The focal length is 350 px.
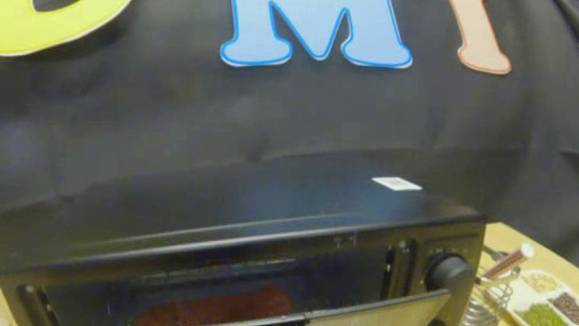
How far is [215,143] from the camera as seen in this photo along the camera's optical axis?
0.58m

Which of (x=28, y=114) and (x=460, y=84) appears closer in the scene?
(x=28, y=114)

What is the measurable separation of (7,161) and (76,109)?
0.17 m

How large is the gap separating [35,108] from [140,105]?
192 mm

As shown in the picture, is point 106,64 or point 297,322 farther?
point 106,64

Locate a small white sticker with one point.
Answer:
(395, 184)

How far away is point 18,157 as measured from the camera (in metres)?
0.48

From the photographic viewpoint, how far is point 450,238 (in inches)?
8.79

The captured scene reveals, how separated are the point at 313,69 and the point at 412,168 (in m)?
0.29

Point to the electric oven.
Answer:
(243, 296)

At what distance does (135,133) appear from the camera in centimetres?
53.9

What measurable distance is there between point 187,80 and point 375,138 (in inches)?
14.01

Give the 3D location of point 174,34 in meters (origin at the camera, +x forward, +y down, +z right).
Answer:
(0.541, -0.266, -0.177)

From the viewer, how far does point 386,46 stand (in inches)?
25.43

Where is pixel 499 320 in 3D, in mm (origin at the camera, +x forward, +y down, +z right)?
(357, 202, 295)

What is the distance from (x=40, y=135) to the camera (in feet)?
1.60

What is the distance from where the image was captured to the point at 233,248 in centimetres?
18.5

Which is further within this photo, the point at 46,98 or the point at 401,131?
the point at 401,131

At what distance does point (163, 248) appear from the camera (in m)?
0.18
